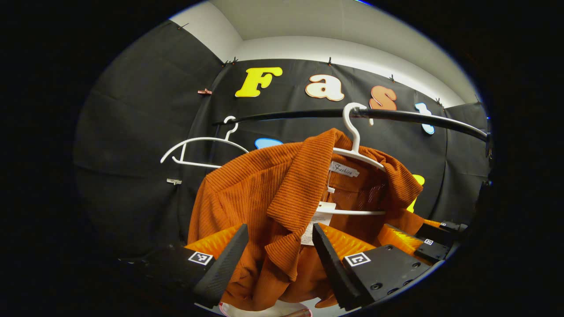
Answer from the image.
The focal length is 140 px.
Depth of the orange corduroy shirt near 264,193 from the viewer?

164 mm

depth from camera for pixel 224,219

144 mm

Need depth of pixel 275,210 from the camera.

146 mm

